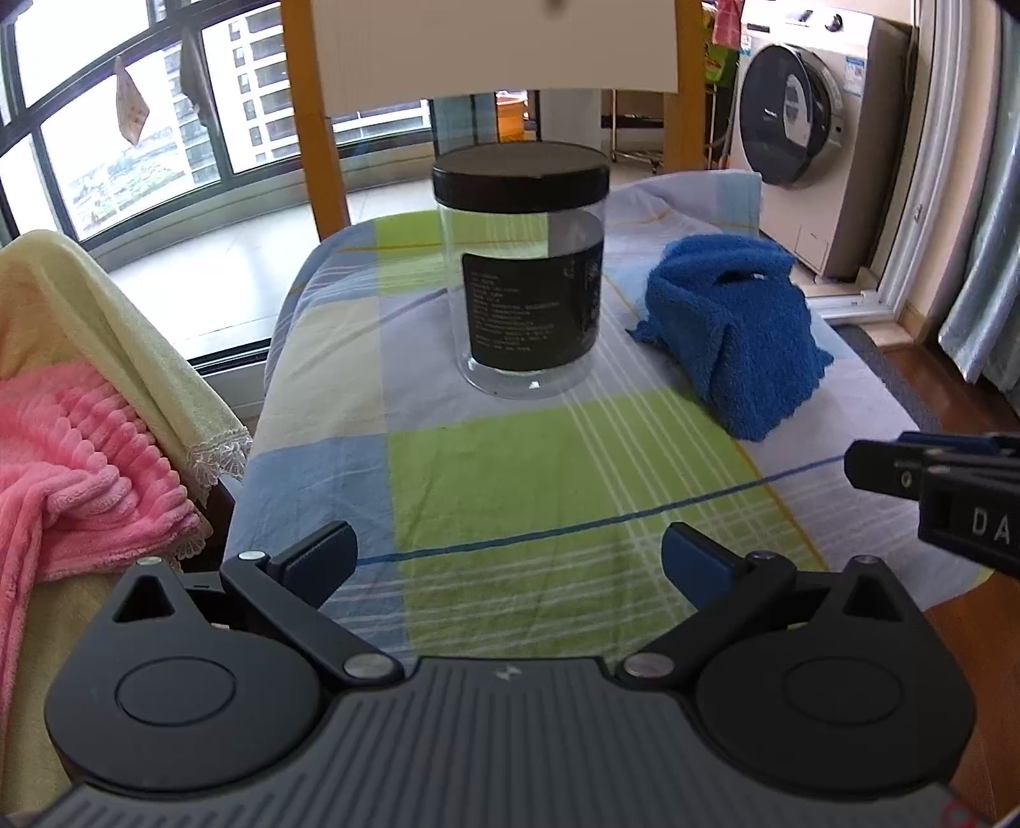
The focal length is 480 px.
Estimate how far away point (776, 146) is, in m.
1.13
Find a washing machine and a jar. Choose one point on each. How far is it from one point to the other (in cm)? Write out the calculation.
Washing machine: at (820, 79), depth ≈ 87.6 cm
Jar: at (522, 208), depth ≈ 18.8 cm
Offset across the image ≈ 123.9 cm
Depth offset = 87.6 − 18.8 = 68.8 cm
Total distance = √(offset across the image² + depth offset²) = √(123.9² + 68.8²) = 141.7 cm
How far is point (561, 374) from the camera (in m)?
0.25
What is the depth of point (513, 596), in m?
0.18
